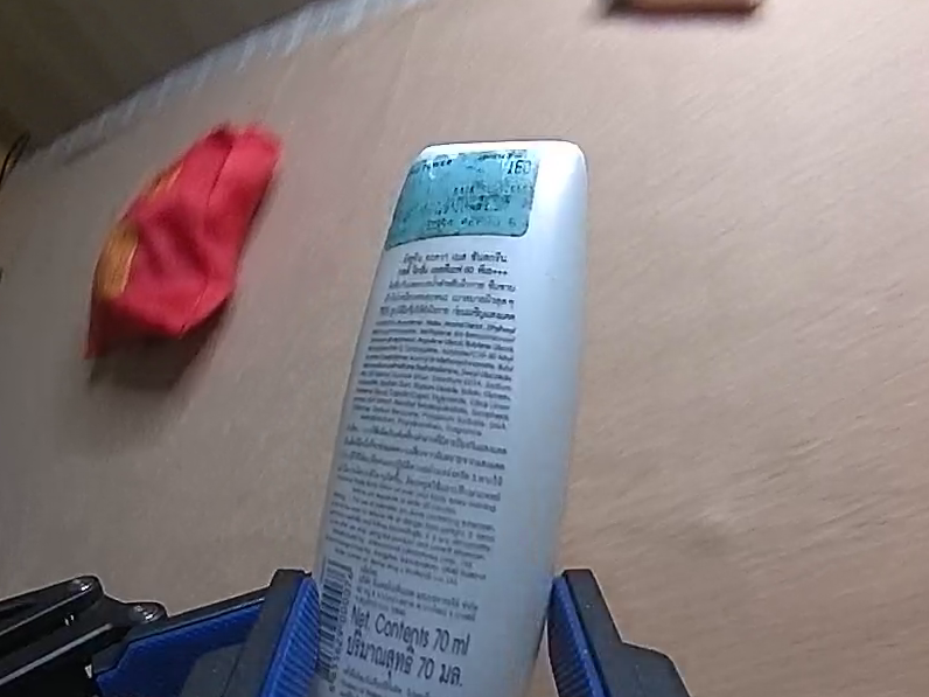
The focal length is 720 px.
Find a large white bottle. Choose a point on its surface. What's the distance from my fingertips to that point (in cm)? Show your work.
Where the fingertips would meet: at (436, 600), depth ≈ 12.9 cm
Large white bottle: at (435, 560), depth ≈ 11.1 cm
Ahead = object depth − fingertip depth = 11.1 − 12.9 = -1.8 cm
Right of the fingertips ≈ 0.0 cm
Down from the fingertips ≈ -1.2 cm
Total distance = √(ahead² + right² + down²) = √((-1.8)² + 0.0² + (-1.2)²) = 2.2 cm
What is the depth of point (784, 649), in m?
0.161
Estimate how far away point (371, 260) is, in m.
0.294
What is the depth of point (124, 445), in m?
0.337
